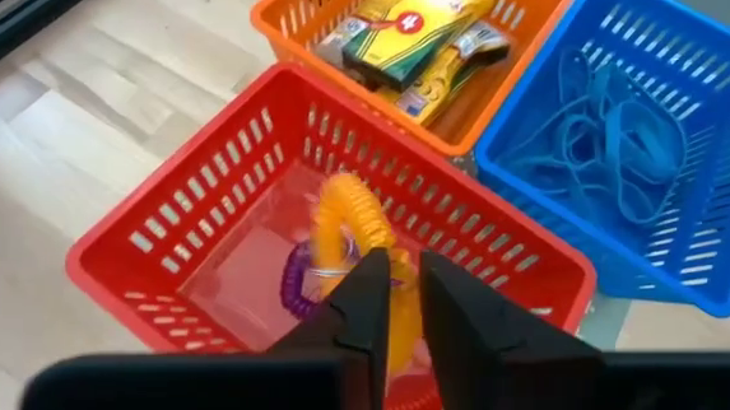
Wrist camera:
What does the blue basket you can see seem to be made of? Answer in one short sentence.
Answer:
It seems to be made of plastic.
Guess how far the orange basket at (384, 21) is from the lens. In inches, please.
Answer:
8
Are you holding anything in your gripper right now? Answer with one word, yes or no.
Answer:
Yes
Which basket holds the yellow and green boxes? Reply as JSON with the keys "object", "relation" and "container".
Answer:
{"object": "yellow and green boxes", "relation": "in", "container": "orange basket"}
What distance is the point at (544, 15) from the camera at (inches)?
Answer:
10
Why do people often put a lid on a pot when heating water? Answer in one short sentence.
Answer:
A lid traps heat, so the water boils faster.
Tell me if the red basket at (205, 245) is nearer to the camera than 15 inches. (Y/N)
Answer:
Y
